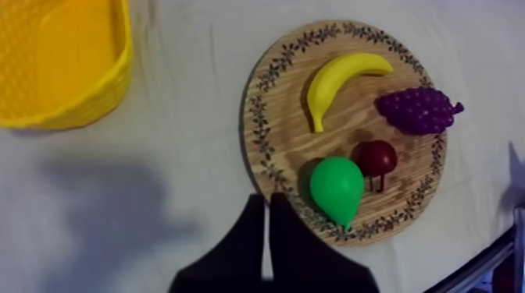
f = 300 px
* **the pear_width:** 2.6 inches
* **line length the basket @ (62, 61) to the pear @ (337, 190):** 16.0 inches
